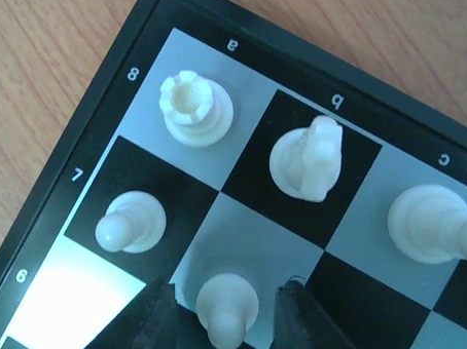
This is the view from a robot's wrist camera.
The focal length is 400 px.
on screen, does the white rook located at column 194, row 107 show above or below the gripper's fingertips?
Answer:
The white rook located at column 194, row 107 appears above the gripper's fingertips in the photo.
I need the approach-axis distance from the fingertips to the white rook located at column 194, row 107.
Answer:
In the gripper's forward direction, the gap from the tips to the white rook located at column 194, row 107 measures 0.7 cm.
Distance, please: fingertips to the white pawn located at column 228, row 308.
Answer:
From the end effector fingertips to the white pawn located at column 228, row 308 it is 0.6 cm.
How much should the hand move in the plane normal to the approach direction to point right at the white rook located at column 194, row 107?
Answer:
To center the white rook located at column 194, row 107 on the tool axis, the gripper moves 0.7 cm to the left and 4.6 cm up.
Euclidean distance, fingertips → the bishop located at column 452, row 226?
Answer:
The straight-line distance between the gripper tips and the bishop located at column 452, row 226 is 5.2 cm.
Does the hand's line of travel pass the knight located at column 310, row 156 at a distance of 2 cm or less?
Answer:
no
